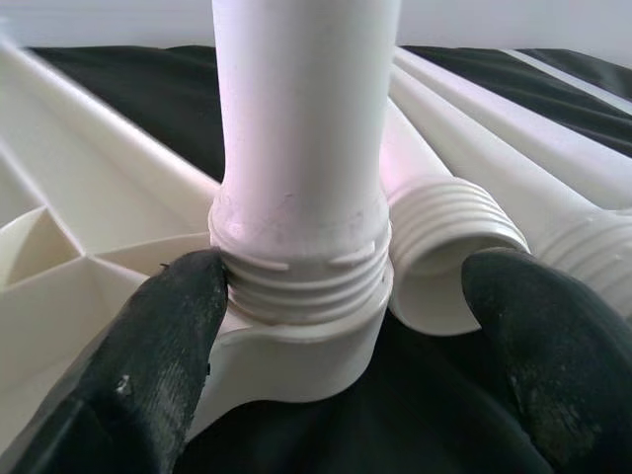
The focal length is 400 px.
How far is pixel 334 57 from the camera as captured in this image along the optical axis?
0.07 m

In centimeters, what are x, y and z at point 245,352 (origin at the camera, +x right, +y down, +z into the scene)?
(-1.7, 3.1, 10.0)

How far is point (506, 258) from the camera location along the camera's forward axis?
0.09 meters

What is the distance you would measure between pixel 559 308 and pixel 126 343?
0.07 metres

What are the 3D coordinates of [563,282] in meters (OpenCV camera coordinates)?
(0.045, 0.010, 0.072)

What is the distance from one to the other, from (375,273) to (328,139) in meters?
0.04

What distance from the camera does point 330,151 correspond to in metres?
0.07

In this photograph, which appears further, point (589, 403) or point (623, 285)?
point (623, 285)

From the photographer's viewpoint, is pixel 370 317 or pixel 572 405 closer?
pixel 572 405

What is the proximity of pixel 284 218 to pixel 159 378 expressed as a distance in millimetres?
37

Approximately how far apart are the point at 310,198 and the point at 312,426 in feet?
0.23

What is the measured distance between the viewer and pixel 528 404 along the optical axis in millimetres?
71

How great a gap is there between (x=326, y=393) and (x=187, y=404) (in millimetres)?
54

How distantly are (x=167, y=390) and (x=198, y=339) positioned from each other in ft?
0.05

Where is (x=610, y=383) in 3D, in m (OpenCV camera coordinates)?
(0.044, 0.023, 0.059)

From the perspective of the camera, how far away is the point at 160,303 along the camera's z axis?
71mm

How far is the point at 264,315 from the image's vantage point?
95 mm

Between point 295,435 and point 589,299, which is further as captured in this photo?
point 295,435

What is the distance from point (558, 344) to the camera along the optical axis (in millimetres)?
66

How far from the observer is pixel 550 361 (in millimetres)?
68

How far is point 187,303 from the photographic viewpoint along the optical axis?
7.6cm
